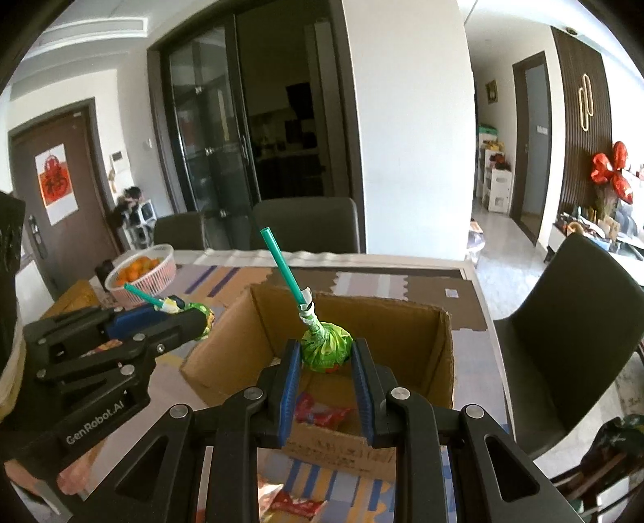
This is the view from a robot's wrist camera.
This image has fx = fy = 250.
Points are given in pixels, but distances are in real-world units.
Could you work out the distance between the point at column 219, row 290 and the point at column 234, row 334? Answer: 337 mm.
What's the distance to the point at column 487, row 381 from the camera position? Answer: 280 mm.
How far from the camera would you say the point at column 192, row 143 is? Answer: 1605 mm.
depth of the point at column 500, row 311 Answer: 1325 mm.
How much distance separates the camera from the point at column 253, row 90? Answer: 2950 mm.
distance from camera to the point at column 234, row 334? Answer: 274 mm.
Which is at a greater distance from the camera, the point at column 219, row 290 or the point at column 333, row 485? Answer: The point at column 219, row 290.
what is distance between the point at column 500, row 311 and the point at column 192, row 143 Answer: 2512 mm.
